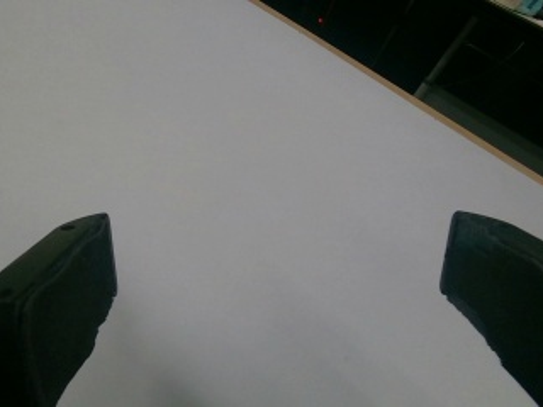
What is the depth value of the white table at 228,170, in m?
The white table at 228,170 sits about 0.222 meters away.
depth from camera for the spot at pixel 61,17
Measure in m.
It's 0.276 meters away.
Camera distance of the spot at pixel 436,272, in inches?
Somewhere near 9.0 inches.
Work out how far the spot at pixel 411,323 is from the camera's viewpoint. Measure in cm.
Depth: 19.2 centimeters.
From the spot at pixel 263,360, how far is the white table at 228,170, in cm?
Around 11.4 centimeters, point to point.
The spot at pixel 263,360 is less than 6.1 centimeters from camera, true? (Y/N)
N
